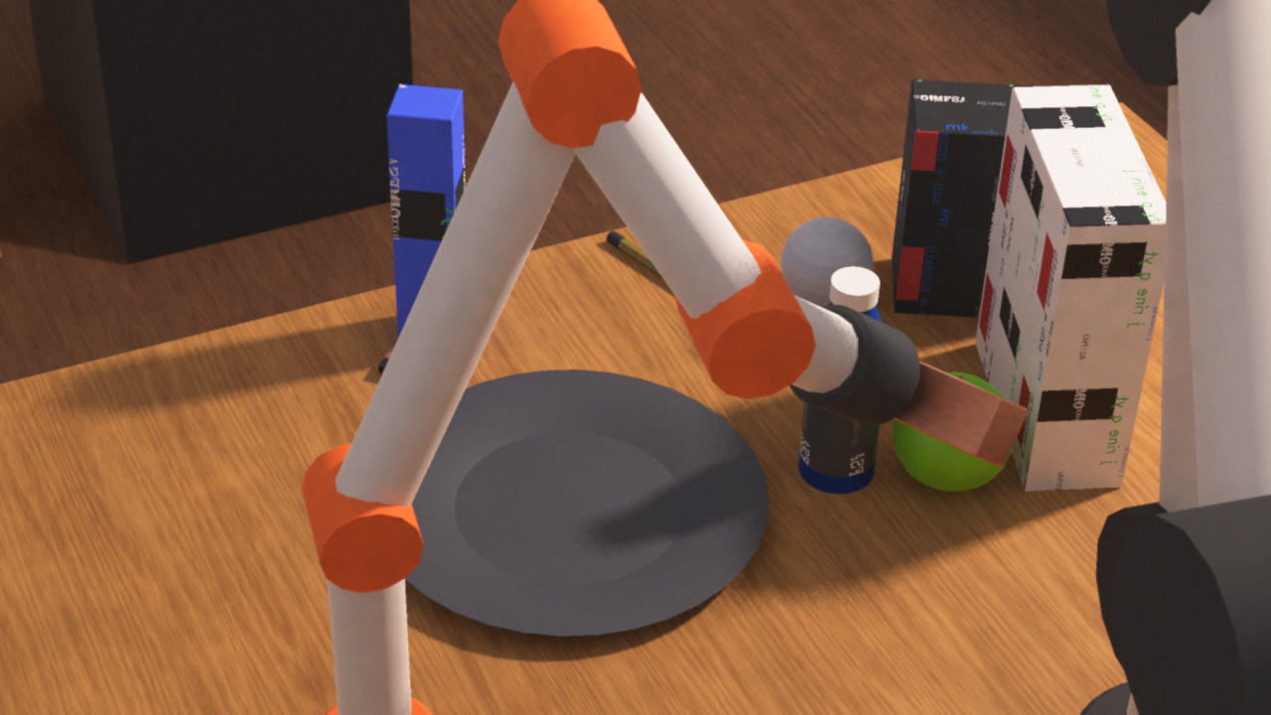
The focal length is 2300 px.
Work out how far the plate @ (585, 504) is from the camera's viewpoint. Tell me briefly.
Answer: Roughly 1.48 m from the viewpoint.
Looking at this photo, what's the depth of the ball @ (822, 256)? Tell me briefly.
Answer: 1.62 m, roughly.
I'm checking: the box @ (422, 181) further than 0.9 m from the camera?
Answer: Yes
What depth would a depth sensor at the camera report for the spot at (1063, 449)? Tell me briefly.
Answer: Estimated at 1.49 m.
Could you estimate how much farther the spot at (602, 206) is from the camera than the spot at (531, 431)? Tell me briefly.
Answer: Roughly 1.72 m.
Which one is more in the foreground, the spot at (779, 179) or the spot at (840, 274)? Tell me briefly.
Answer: Going with the spot at (840, 274).
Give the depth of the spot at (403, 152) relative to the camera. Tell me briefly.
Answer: Its depth is about 1.51 m.
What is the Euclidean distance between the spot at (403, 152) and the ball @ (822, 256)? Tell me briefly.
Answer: I get 0.31 m.
